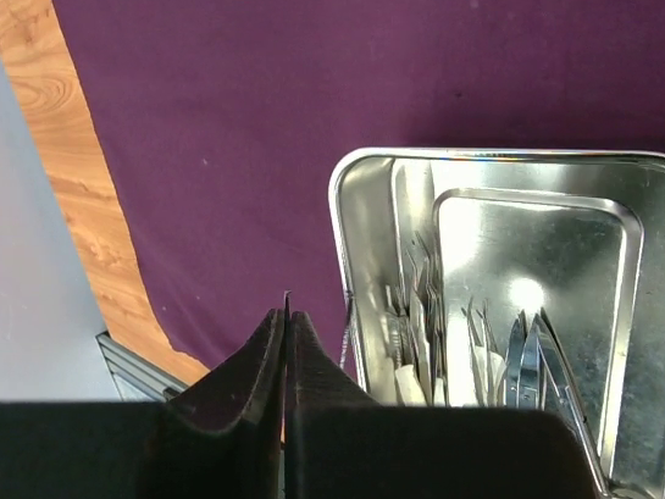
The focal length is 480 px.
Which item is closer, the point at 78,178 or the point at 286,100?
the point at 286,100

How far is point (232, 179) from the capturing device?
35.5 centimetres

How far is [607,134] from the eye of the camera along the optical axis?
192 mm

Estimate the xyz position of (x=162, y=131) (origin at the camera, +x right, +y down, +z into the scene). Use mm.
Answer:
(-140, -97, 386)

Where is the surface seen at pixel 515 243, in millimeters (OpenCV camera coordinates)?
(89, -3, 234)

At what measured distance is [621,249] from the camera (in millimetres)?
205

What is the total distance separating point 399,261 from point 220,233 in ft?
0.573

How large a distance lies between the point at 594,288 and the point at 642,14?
11.1cm

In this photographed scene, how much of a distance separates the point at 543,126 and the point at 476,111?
30mm

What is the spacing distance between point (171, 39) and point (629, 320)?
32.9cm

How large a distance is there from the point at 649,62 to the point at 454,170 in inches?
3.45

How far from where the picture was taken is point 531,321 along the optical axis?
0.246m

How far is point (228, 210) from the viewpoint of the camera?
1.227ft

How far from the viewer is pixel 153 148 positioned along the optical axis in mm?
406

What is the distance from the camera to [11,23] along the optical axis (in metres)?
0.501

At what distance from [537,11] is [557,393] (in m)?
0.182

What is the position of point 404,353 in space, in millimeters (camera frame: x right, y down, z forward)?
(45, 66, 302)

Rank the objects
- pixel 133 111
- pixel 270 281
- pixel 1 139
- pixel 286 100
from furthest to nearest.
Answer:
pixel 1 139, pixel 133 111, pixel 270 281, pixel 286 100

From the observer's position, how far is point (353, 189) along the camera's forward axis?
0.243 metres

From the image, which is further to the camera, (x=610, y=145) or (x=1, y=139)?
(x=1, y=139)

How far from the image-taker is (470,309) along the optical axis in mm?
266

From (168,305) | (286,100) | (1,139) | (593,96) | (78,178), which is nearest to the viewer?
(593,96)

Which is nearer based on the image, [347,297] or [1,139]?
[347,297]
